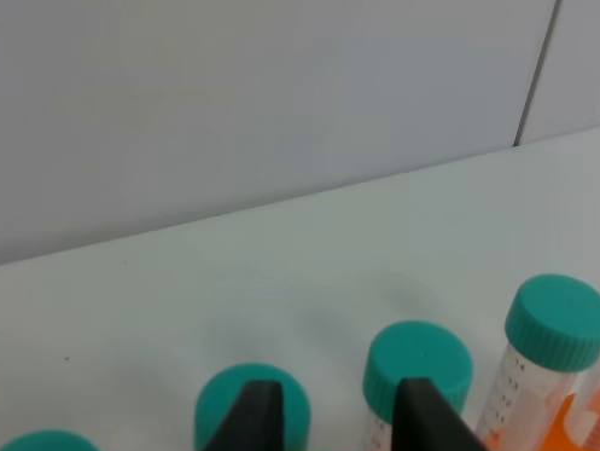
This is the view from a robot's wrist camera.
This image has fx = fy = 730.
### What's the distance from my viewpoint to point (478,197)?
42.5 cm.

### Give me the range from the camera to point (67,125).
32.0 cm.

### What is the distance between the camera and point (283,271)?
35.5 cm.

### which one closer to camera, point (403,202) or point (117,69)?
Point (117,69).

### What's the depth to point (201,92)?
34.0 cm.

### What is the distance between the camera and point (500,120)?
45.2 cm.

